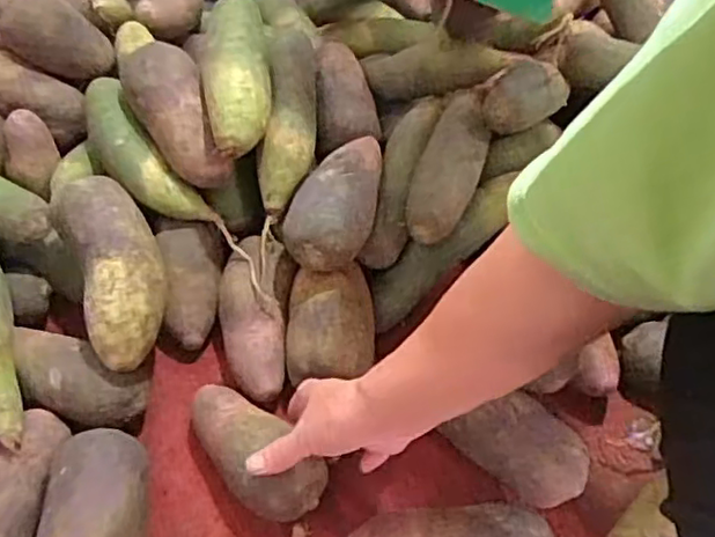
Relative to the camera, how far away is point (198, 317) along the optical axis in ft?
2.156

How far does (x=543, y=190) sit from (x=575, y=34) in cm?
68.6

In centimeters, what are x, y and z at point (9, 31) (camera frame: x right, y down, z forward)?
(-34.9, -23.7, 71.0)

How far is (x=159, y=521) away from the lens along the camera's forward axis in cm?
56.4

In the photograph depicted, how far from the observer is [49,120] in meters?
0.737

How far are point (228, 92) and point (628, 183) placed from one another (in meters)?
0.426

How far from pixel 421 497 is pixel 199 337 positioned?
0.813 feet

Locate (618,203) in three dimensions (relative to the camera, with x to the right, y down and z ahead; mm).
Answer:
(91, -23, 252)

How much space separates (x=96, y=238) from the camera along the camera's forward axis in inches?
23.52

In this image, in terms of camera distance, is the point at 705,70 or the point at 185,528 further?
the point at 185,528

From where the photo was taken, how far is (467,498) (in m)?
0.595

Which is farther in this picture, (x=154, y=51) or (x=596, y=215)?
(x=154, y=51)

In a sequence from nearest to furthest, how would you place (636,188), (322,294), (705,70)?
(705,70)
(636,188)
(322,294)

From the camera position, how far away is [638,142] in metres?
0.236

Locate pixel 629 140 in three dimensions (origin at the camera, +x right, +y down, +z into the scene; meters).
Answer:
(0.089, -0.042, 0.238)

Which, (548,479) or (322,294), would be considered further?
(322,294)

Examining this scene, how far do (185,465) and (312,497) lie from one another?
4.82 inches

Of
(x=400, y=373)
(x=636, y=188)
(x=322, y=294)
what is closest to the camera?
(x=636, y=188)

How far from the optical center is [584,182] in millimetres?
262

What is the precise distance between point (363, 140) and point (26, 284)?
0.344m

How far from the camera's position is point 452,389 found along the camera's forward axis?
0.422m

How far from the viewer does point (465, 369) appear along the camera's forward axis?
408 mm

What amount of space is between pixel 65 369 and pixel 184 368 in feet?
0.374
